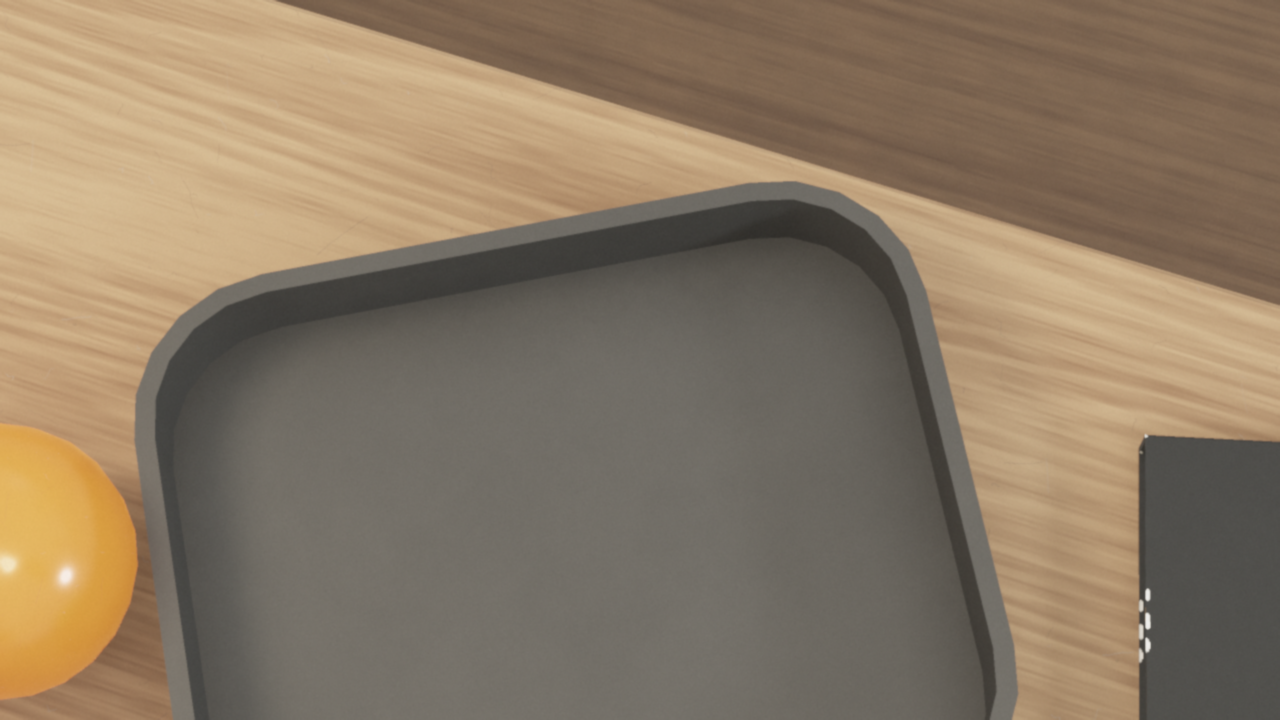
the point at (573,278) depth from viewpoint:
32 inches.
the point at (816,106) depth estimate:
72 inches.
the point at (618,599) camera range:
31 inches.
